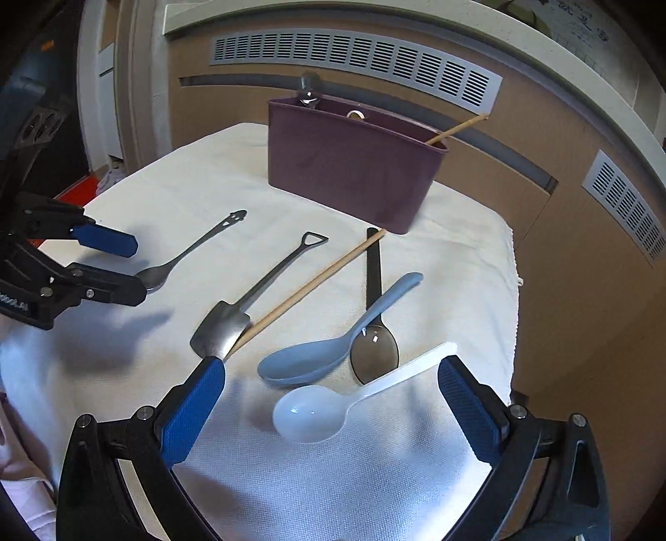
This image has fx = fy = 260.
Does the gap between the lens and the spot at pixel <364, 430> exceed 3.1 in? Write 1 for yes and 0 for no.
1
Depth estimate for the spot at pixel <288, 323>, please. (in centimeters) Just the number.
17.6
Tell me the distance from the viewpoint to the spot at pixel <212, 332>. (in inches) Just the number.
6.3
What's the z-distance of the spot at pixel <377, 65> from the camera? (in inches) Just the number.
11.5
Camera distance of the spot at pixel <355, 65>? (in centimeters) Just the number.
30.7
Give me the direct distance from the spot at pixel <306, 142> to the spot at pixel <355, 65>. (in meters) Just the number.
0.236
